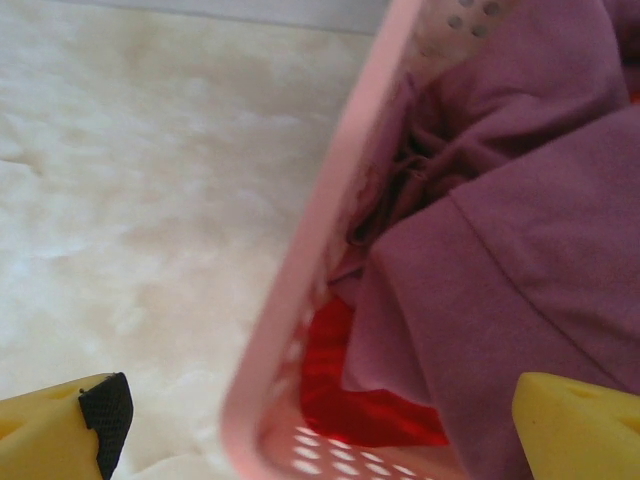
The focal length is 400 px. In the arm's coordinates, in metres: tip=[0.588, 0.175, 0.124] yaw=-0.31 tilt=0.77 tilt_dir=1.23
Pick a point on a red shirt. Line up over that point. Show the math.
Red shirt: pixel (334, 408)
Where the gripper would land: (316, 384)
Error right in the image ≈ 0.009 m
Error up in the image ≈ -0.011 m
Image right, in the arm's axes = (cos(yaw), sin(yaw)) = (cos(-0.31), sin(-0.31)) = (0.952, -0.305)
Image up, in the arm's axes = (-sin(yaw), cos(yaw)) = (0.305, 0.952)
Move = error right × image right + error up × image up = 0.009 × (0.952, -0.305) + (-0.011) × (0.305, 0.952) = (0.005, -0.013) m
New position = tip + move = (0.588, 0.175) + (0.005, -0.013) = (0.593, 0.162) m
Distance to move = √(0.005² + (-0.013)²) = 0.014 m
Lined up already (within 0.02 m)? 0.014 < 0.02, so yes
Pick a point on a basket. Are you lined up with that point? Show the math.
Basket: pixel (318, 240)
Where the gripper would land: (316, 384)
Error right in the image ≈ 0.000 m
Error up in the image ≈ 0.046 m
Image right, in the arm's axes = (cos(yaw), sin(yaw)) = (cos(-0.31), sin(-0.31)) = (0.952, -0.305)
Image up, in the arm's axes = (-sin(yaw), cos(yaw)) = (0.305, 0.952)
Move = error right × image right + error up × image up = 0.000 × (0.952, -0.305) + 0.046 × (0.305, 0.952) = (0.014, 0.044) m
New position = tip + move = (0.588, 0.175) + (0.014, 0.044) = (0.602, 0.219) m
Distance to move = √(0.014² + 0.044²) = 0.046 m
Lined up (within 0.02 m)? 0.046 ≥ 0.02, so no
